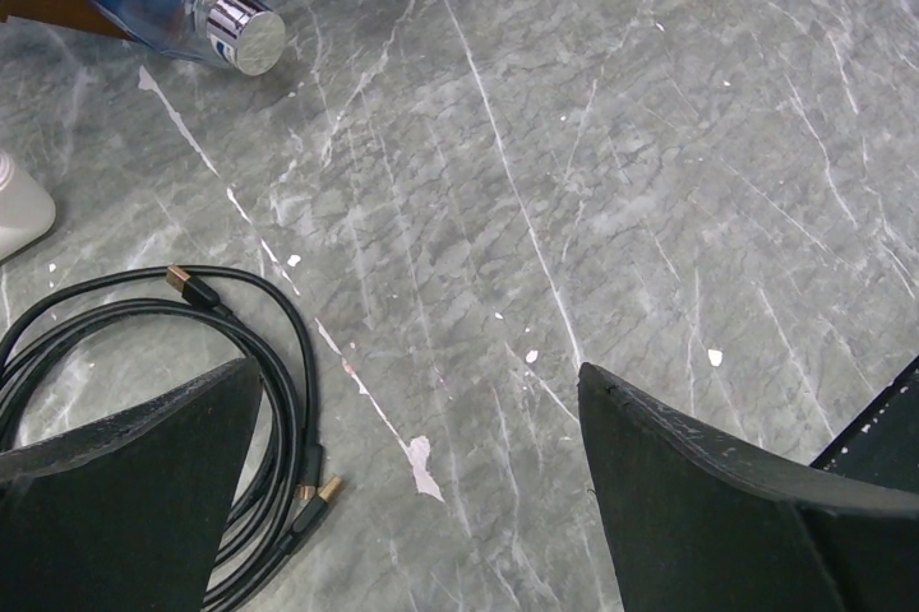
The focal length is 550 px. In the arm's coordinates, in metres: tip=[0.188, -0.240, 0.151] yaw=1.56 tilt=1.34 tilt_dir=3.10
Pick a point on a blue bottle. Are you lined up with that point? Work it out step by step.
Blue bottle: pixel (217, 32)
Where the gripper would land if lowered vertically: (394, 465)
Offset right in the picture ≈ -0.100 m
Offset up in the picture ≈ 0.191 m
Picture right, in the arm's axes = (cos(yaw), sin(yaw)) = (cos(1.56), sin(1.56)) = (0.011, 1.000)
Picture up, in the arm's axes = (-sin(yaw), cos(yaw)) = (-1.000, 0.011)
Move = offset right × picture right + offset up × picture up = -0.100 × (0.011, 1.000) + 0.191 × (-1.000, 0.011) = (-0.192, -0.098) m
Target = tip + move = (0.188, -0.240) + (-0.192, -0.098) = (-0.004, -0.338) m
Distance to move = √((-0.192)² + (-0.098)²) = 0.216 m
Lined up (within 0.02 m)? 0.216 ≥ 0.02, so no
